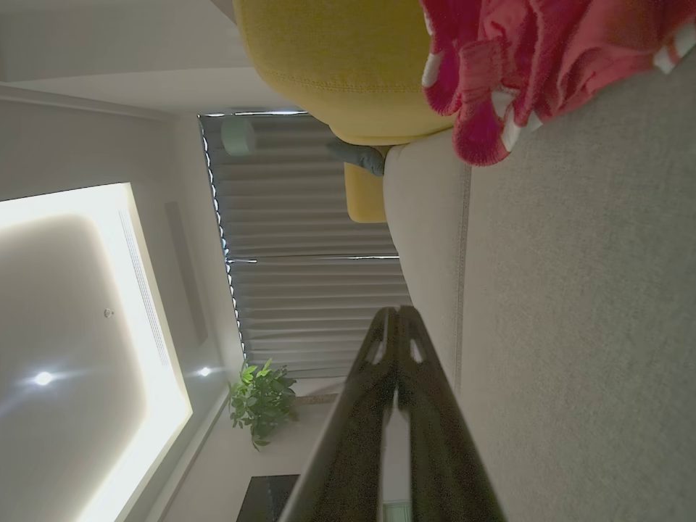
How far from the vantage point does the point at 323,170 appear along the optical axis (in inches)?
149.48

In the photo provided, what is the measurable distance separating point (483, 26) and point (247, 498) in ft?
11.38

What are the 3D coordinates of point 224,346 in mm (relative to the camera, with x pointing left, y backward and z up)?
(1470, -4435, -1031)

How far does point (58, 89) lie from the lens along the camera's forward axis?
2.16 meters

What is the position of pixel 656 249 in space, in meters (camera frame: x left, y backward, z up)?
(-0.120, -0.124, 0.005)

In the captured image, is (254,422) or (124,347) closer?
(124,347)

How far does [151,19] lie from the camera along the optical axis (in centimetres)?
172.7

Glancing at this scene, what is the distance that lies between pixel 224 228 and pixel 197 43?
2468 millimetres

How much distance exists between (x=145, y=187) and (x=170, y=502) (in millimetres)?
2625

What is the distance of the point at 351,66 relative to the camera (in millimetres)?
497

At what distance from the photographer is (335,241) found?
157.26 inches

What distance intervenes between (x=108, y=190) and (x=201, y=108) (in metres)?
1.02

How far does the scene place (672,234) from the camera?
0.12m

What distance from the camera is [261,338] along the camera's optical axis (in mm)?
4391

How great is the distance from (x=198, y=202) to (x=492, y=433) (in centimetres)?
408.7

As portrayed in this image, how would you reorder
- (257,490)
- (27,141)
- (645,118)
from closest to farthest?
(645,118) < (27,141) < (257,490)

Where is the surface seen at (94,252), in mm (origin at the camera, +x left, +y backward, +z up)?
(1808, -2787, 52)

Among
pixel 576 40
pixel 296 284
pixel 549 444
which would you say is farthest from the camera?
pixel 296 284

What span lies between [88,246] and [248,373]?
1.82 meters

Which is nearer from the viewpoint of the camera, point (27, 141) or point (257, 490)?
point (27, 141)

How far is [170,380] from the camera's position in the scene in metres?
3.40

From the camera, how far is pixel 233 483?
301.7cm
